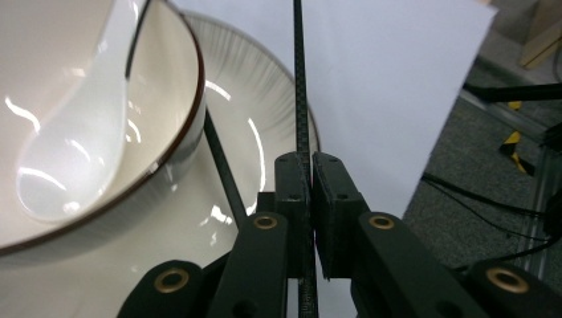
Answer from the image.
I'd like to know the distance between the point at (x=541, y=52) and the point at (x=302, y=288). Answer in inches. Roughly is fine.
58
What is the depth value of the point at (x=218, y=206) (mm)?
145
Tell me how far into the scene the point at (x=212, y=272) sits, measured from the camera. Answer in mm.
62
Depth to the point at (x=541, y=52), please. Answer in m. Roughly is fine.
1.09
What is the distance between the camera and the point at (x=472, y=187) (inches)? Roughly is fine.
37
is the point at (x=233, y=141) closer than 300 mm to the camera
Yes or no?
yes
